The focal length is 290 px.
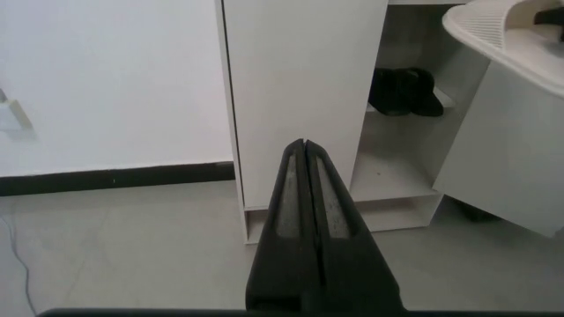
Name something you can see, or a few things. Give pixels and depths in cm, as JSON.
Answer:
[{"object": "bottom board", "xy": [388, 172], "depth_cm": 80.9}]

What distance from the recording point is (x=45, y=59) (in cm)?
69.5

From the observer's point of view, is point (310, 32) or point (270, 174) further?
point (270, 174)

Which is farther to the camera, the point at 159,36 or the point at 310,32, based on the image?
the point at 159,36

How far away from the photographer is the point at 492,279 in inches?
29.14

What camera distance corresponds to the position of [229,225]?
0.85 meters

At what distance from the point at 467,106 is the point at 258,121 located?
46.1cm

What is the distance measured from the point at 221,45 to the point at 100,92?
0.51m

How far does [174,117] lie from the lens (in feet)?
2.72

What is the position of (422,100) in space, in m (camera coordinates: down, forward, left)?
(-0.139, 0.642, -0.317)

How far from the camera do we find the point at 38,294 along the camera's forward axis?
69.5 centimetres

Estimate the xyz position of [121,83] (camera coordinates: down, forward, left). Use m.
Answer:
(-0.210, 0.752, 0.420)

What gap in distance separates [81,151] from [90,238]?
0.26 metres

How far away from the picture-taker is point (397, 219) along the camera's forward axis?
840 millimetres

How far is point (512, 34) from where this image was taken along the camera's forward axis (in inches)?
12.85

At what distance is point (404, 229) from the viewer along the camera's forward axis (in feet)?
2.78

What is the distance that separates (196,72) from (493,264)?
95.2 centimetres

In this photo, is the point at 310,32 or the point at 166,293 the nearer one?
the point at 310,32
